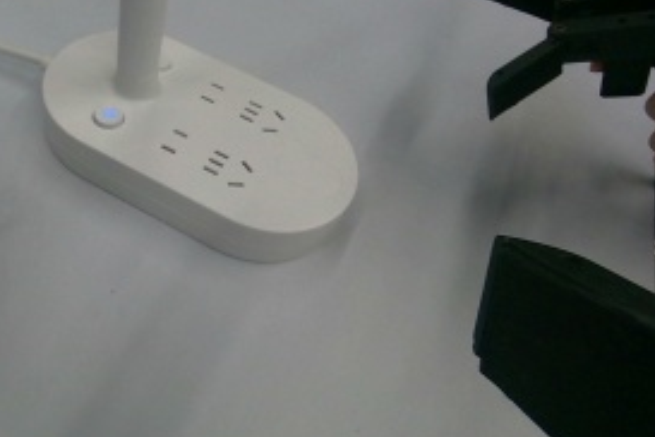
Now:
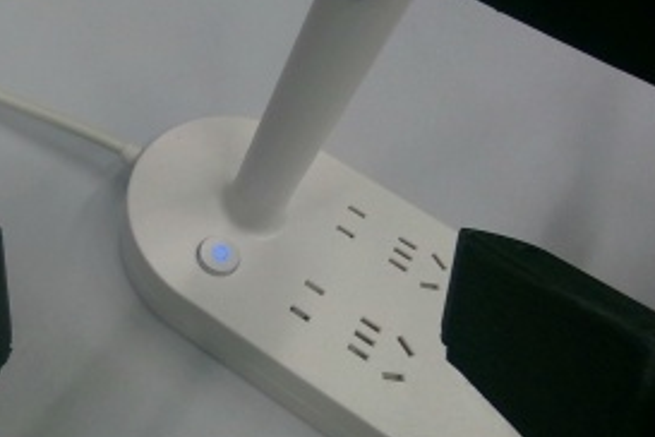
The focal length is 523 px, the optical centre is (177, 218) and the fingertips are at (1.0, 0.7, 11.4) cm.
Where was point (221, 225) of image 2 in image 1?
[111, 98]
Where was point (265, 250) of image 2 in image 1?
[144, 111]
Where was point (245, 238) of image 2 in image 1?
[129, 104]
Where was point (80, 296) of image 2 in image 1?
[13, 161]
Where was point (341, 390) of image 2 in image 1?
[199, 194]
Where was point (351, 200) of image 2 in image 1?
[213, 79]
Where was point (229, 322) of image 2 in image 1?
[115, 156]
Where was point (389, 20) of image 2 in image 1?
out of view
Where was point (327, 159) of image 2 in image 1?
[193, 52]
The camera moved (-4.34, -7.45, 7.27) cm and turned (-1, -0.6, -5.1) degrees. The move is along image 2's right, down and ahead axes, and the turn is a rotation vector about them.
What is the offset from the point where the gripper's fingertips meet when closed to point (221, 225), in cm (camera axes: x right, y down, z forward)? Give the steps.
Same point in image 1: (111, 98)
Lens distortion: small
Corrected for the turn = (111, 98) rotated by (1, 0.6, 5.1) degrees = (128, 83)
Shift in y = 83 - 225 = -142 px
Pixels from centre = 83 - 218 = -135 px
Depth = (focal length * move down - pixels from centre * move ahead) / shift = (523 * (-7.45) - (-135) * 7.27) / (-142) = (-3896.35 - (-981.45)) / (-142) = -2914.9 / (-142) = 20.5 cm
Right of the camera = (x - centre x) * depth / focal length = (221 - 177) * 20.5 / 523 = 1.7 cm
Down from the camera = (y - centre y) * depth / focal length = (225 - 218) * 20.5 / 523 = 0.3 cm
From the fingertips = (right, down, depth) - fingertips = (1.7, 0.3, 20.5) - (1.0, 0.7, 11.4) = (0.7, -0.4, 9.1) cm
Between the fingers? no
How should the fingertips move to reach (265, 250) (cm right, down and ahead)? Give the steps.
Same point in image 1: (144, 111)
Lens distortion: small
Corrected for the turn = (144, 111) rotated by (1, 0.6, 5.1) degrees = (159, 99)
Shift in y = 99 - 250 = -151 px
Pixels from centre = 99 - 218 = -119 px
Depth = (focal length * move down - pixels from centre * move ahead) / shift = (523 * (-7.45) - (-119) * 7.27) / (-151) = (-3896.35 - (-865.13)) / (-151) = -3031.22 / (-151) = 20.1 cm
Right of the camera = (x - centre x) * depth / focal length = (265 - 177) * 20.1 / 523 = 3.4 cm
Down from the camera = (y - centre y) * depth / focal length = (250 - 218) * 20.1 / 523 = 1.2 cm
From the fingertips = (right, down, depth) - fingertips = (3.4, 1.2, 20.1) - (1.0, 0.7, 11.4) = (2.4, 0.5, 8.7) cm
Between the fingers? no
